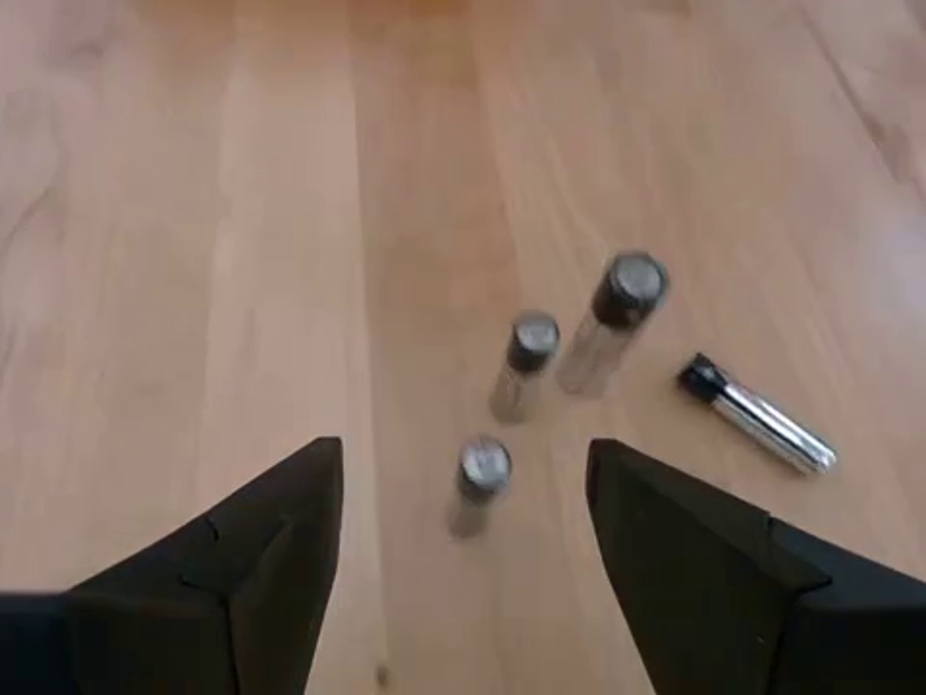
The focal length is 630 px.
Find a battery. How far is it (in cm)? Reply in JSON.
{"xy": [633, 286], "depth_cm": 13.8}
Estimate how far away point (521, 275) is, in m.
0.196
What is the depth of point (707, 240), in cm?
20.5
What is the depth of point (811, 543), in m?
0.067
